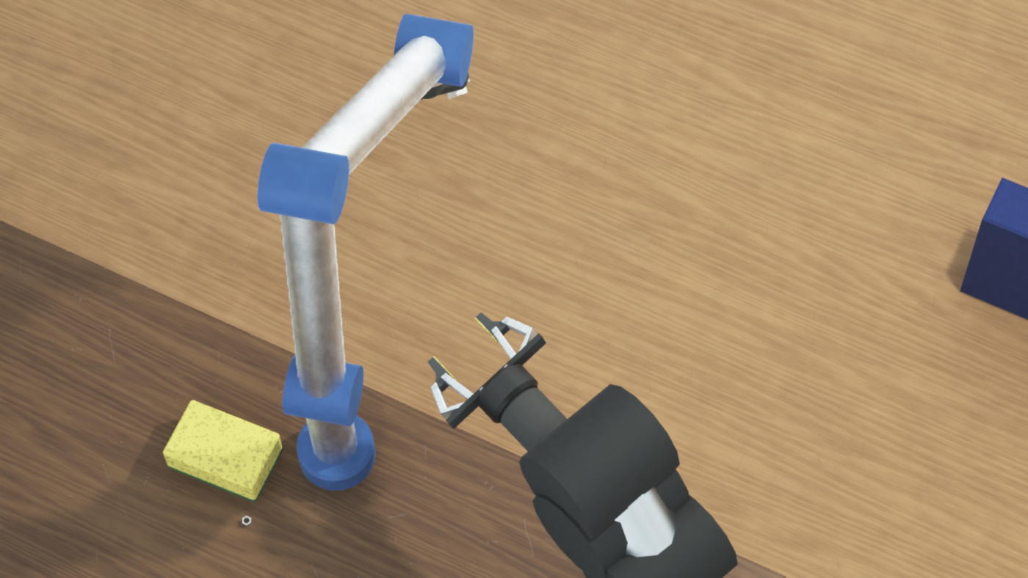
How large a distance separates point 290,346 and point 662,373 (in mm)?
552

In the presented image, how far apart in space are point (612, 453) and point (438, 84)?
0.470 metres

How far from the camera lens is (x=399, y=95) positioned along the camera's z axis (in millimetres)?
2396

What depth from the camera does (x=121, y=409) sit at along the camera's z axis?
2.734 metres

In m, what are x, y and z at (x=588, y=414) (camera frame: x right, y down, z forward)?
(0.073, 0.124, 2.393)

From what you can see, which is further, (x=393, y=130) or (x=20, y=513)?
(x=393, y=130)

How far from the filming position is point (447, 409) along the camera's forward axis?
2510 millimetres

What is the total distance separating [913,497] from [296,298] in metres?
1.367

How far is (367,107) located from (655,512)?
49.1 centimetres

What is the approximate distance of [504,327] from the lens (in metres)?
2.529

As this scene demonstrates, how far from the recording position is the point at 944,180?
370.4cm

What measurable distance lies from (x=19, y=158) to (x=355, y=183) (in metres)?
0.524

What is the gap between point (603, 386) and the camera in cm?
355.5

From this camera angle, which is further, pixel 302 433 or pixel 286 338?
pixel 286 338

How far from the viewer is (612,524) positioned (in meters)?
2.397

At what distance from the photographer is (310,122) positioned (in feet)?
12.387

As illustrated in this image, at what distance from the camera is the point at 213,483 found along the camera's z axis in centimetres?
267.9

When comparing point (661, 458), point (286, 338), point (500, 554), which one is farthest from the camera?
point (286, 338)

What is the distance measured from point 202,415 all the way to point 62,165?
117.0 centimetres

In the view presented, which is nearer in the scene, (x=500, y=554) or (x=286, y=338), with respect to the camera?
(x=500, y=554)

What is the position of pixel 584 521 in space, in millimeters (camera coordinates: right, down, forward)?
(68, 227, 2368)

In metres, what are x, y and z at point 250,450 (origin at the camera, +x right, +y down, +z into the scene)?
(-0.289, 0.178, 2.663)

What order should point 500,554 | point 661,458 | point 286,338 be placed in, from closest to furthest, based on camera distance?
1. point 661,458
2. point 500,554
3. point 286,338
